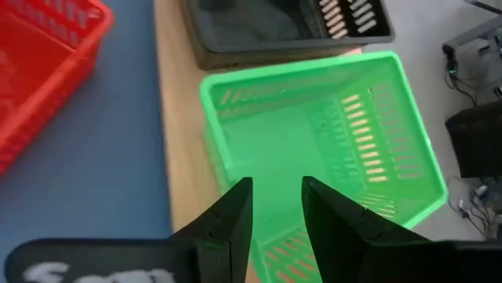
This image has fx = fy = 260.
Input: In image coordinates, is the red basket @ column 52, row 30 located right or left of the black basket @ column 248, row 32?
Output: left
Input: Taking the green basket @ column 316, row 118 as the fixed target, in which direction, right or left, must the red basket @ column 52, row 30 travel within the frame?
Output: right
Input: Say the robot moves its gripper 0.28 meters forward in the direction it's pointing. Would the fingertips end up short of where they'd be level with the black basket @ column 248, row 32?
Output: no
